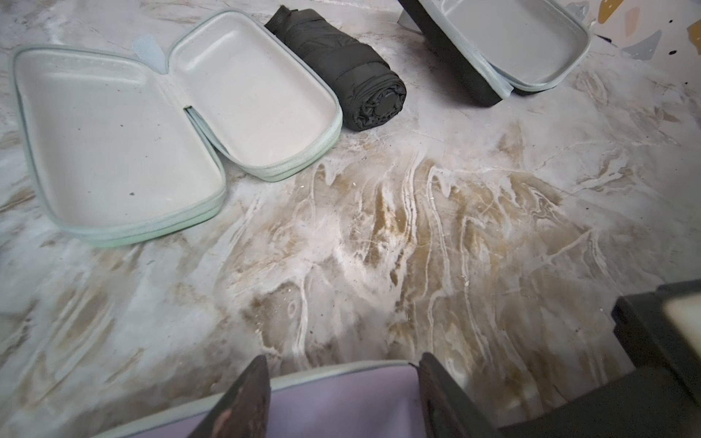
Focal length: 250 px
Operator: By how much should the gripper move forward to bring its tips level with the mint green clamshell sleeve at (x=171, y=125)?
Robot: 13.9 cm
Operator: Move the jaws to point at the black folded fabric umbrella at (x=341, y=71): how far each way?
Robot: 0.4 cm to the left and 10.4 cm up
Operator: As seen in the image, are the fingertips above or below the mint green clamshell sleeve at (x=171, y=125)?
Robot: below
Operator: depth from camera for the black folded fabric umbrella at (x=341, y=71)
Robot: 19.6 cm
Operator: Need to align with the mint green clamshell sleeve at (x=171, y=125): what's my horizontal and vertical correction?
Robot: 13.4 cm to the left and 6.9 cm up
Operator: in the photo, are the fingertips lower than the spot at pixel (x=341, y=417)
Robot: no
